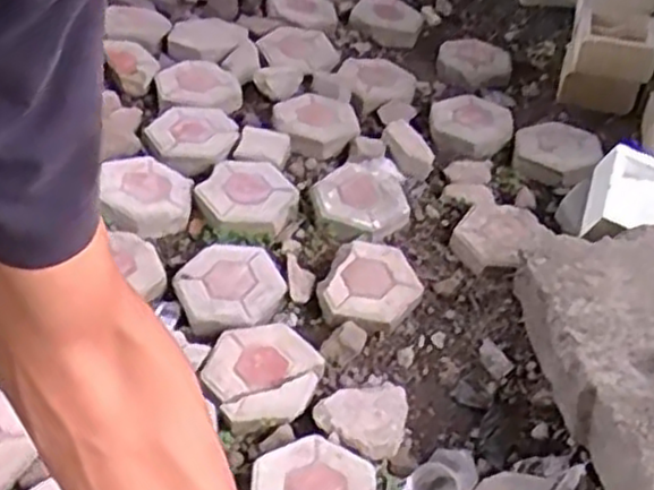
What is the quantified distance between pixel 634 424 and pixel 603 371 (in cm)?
9.2

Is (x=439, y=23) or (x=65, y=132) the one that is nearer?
(x=65, y=132)

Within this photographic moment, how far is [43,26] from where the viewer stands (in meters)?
0.274

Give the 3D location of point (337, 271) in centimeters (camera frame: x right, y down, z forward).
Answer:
(1.9, 5.0, 159.9)

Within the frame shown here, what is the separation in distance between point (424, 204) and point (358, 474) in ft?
2.178

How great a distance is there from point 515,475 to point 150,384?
1.057 meters

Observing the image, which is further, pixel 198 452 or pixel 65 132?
pixel 198 452

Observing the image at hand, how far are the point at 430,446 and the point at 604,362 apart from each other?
31.8cm

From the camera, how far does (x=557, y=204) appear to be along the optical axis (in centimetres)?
171.7

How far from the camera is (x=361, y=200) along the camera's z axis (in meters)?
1.716

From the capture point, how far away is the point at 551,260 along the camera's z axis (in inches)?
57.22

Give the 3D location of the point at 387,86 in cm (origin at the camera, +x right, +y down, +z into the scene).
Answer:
(13.9, -36.8, 197.2)

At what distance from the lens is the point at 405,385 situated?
1457mm

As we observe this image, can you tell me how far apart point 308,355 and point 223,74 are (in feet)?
2.559

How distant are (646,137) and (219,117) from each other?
3.099 ft

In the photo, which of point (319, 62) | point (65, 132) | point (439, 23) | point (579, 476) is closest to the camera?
point (65, 132)

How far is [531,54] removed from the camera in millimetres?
2260

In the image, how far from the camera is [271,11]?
2.184 meters

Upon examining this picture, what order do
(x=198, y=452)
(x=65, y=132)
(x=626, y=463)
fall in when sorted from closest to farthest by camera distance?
(x=65, y=132) < (x=198, y=452) < (x=626, y=463)

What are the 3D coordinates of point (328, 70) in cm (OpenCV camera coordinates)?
(0.3, -41.3, 201.7)

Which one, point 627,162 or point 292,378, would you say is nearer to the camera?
point 292,378

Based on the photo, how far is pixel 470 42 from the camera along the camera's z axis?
7.623 ft

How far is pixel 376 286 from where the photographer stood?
5.125 feet
